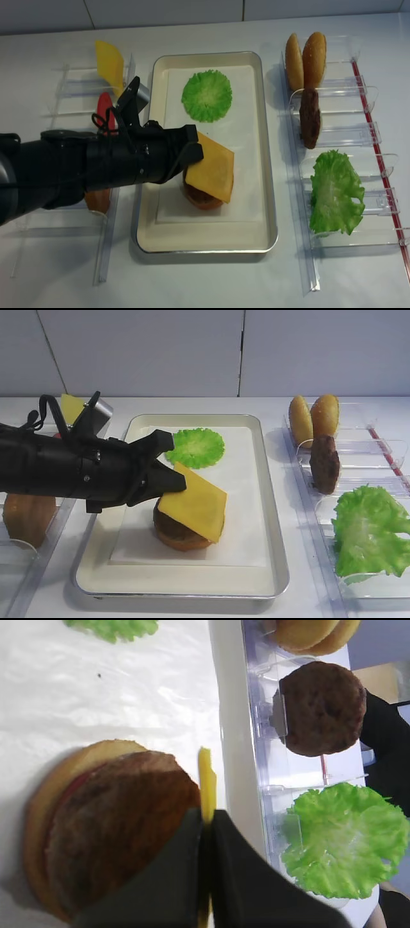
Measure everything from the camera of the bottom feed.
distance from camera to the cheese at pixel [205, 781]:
4.8 inches
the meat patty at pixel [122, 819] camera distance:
5.3 inches
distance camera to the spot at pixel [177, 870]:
3.0 inches
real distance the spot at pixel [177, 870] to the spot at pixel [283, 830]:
10.0 inches
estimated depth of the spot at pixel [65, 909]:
4.9 inches
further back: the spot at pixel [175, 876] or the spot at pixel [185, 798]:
the spot at pixel [185, 798]
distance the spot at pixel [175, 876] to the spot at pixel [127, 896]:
0.5 inches
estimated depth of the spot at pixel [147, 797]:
5.7 inches
